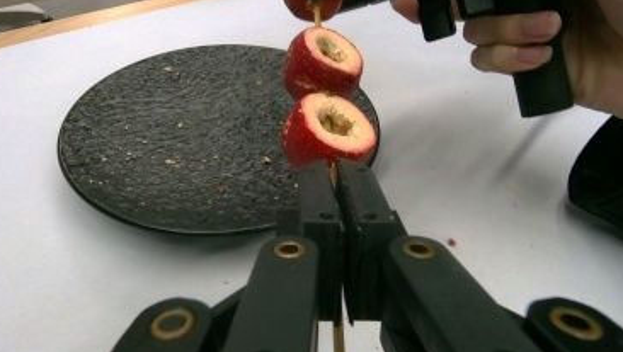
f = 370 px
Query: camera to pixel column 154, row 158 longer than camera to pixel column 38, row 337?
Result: yes
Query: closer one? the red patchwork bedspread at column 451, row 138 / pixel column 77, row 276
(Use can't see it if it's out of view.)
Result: can't see it
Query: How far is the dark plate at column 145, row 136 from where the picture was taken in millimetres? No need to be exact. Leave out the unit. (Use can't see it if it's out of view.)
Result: 240
